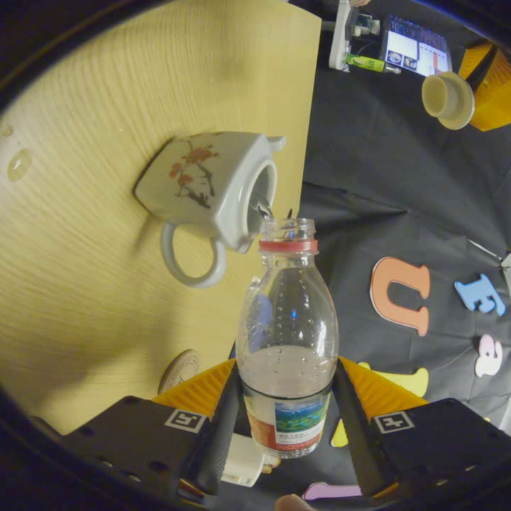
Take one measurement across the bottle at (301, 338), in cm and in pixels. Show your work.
True span ≈ 5.1 cm
Opposite edges: (237, 338), (337, 338)
Span in the image = 337 − 237 = 100 px
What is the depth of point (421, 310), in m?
0.681
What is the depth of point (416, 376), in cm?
60.0
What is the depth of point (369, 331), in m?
0.693
